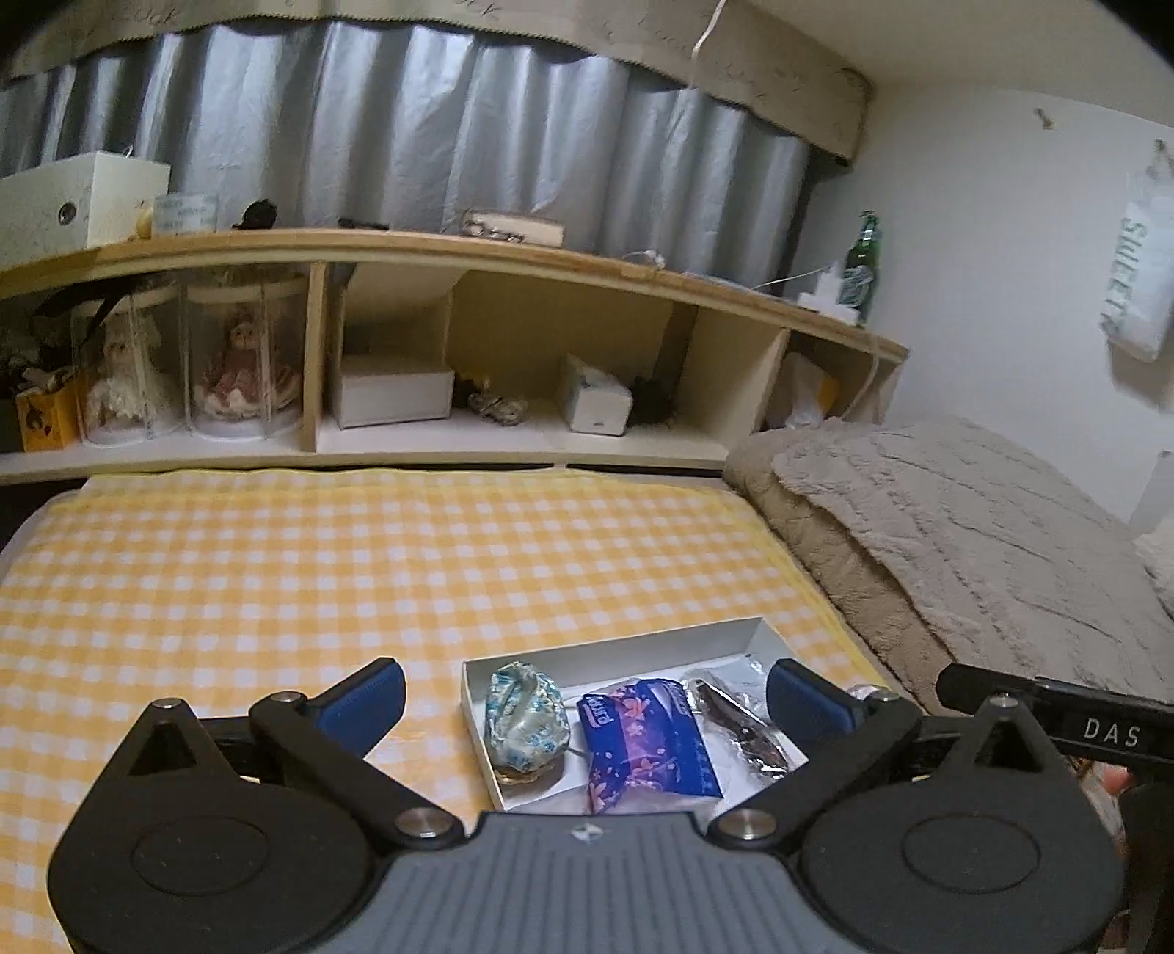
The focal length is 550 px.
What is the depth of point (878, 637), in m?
0.61
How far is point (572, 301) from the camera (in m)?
0.90
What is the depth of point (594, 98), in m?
0.75
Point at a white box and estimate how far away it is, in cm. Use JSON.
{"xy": [593, 398], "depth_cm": 83.7}
